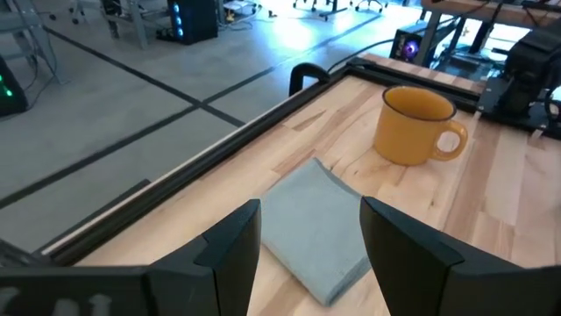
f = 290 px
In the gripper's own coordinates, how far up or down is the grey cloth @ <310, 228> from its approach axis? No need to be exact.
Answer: You'd move 14 centimeters down.
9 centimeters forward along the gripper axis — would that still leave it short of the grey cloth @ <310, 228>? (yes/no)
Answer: yes
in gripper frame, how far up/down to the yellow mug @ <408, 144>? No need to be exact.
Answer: The gripper should go 7 centimeters down.
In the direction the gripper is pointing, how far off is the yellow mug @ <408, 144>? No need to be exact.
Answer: It's 33 centimeters.
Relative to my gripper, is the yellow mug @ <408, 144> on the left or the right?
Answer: Right, that's it.
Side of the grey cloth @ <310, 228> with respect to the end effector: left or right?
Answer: Right.
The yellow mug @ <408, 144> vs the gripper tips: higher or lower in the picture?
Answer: In the picture, the yellow mug @ <408, 144> appears higher than the gripper tips.
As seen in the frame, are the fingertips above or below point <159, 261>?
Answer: The fingertips appear above point <159, 261> in the frame.
